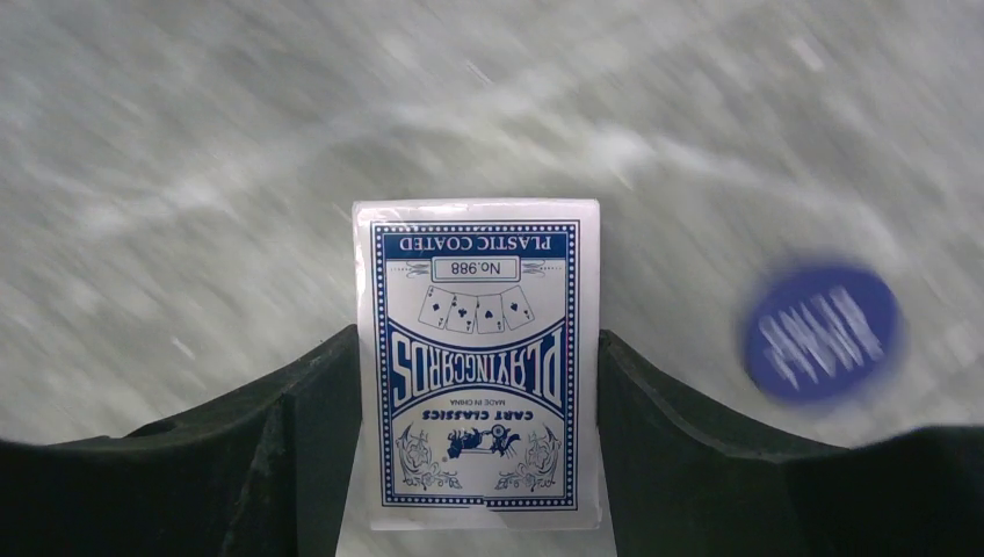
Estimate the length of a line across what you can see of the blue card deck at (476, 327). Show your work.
Physical size: about 8.9 cm
Edges: (476, 200), (476, 527)
Apparent size = 527 - 200 = 327 px
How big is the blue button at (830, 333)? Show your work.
Physical size: about 4.8 cm
Edges: (745, 333), (901, 333)
Apparent size = 901 - 745 = 156 px
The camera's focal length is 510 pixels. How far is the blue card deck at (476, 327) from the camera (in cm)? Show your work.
Distance from the camera = focal length * physical size / apparent size = 510 * 8.9 / 327 = 13.9 cm
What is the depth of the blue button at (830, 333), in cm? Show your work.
Distance from the camera = focal length * physical size / apparent size = 510 * 4.8 / 156 = 15.7 cm
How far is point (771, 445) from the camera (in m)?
0.07
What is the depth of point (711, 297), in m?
0.15
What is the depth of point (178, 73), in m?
0.15
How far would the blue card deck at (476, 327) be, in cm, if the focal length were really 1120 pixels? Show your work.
Distance from the camera = focal length * physical size / apparent size = 1120 * 8.9 / 327 = 30.5 cm
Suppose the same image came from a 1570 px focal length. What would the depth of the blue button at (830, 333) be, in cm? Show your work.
Distance from the camera = focal length * physical size / apparent size = 1570 * 4.8 / 156 = 48.3 cm
